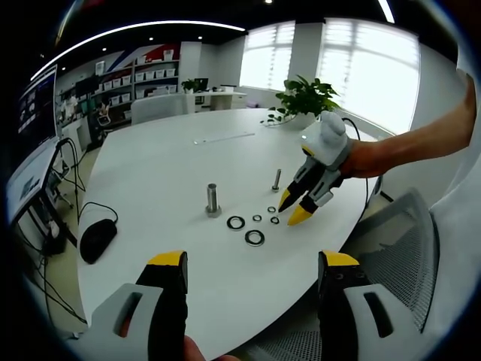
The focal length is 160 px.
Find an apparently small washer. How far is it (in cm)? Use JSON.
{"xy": [254, 231], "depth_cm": 29.2}
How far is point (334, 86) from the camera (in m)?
2.105
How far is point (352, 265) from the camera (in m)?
0.078
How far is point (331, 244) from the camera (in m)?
0.275
